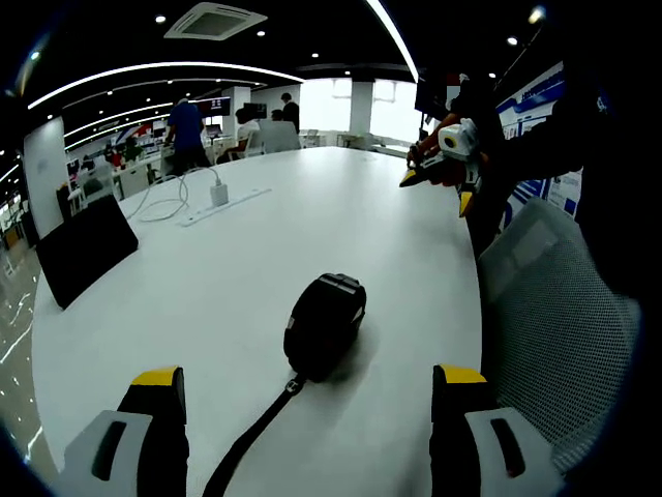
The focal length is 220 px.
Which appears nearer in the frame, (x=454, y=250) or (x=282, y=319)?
(x=282, y=319)

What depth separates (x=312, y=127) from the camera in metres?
5.425

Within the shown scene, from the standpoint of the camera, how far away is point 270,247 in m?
0.365

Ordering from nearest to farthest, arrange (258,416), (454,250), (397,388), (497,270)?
1. (258,416)
2. (397,388)
3. (497,270)
4. (454,250)

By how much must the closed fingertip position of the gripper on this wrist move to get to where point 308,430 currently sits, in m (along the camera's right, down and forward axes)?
(-0.012, 0.081, 0.029)

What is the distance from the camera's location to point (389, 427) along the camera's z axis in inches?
5.75

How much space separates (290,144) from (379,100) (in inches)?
167.52

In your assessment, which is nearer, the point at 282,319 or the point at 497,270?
the point at 282,319

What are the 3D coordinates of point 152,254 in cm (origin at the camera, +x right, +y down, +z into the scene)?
(-31.9, -1.6, 33.3)

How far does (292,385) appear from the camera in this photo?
0.177 meters

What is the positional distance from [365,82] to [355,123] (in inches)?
48.49

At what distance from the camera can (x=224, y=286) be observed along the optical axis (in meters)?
0.282

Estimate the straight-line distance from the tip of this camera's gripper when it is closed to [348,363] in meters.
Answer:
0.099

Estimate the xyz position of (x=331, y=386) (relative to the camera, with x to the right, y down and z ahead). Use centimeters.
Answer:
(1.1, 11.5, 18.1)

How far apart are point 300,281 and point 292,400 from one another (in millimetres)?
165

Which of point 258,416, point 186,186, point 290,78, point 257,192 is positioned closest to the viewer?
point 258,416

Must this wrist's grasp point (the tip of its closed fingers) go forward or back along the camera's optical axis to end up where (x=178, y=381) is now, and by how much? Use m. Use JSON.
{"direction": "back", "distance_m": 0.039}

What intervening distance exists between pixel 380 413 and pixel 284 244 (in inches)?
11.62

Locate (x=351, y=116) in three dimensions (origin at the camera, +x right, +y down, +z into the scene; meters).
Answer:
(0.826, -3.789, 4.775)

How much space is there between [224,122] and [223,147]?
2973 millimetres

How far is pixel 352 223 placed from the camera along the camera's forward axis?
1.516 ft

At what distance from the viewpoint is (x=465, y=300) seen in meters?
0.278

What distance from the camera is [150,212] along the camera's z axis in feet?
1.639

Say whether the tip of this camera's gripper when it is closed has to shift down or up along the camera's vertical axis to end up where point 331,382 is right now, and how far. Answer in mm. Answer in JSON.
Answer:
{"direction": "down", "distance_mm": 54}

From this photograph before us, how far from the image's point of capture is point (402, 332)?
235 mm

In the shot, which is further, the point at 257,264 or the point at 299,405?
the point at 257,264

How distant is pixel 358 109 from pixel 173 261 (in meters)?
5.891
